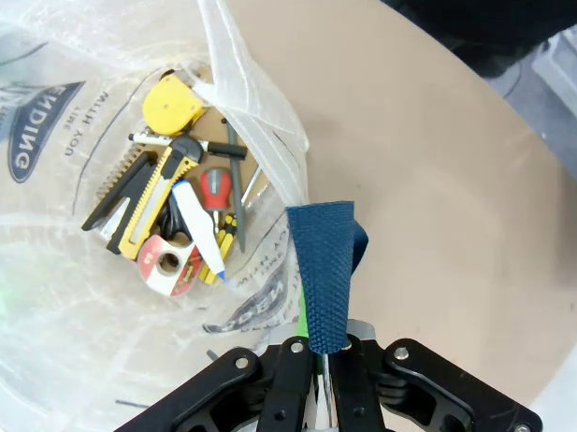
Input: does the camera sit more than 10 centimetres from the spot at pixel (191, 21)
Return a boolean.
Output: True
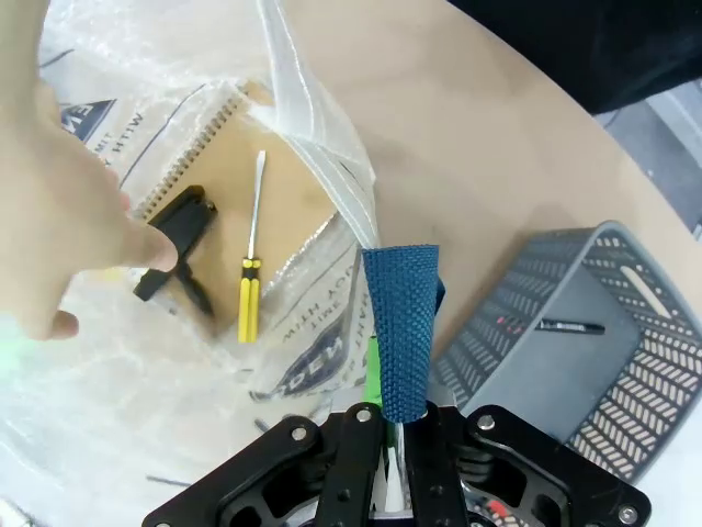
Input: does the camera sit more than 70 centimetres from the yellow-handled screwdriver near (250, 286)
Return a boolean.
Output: False
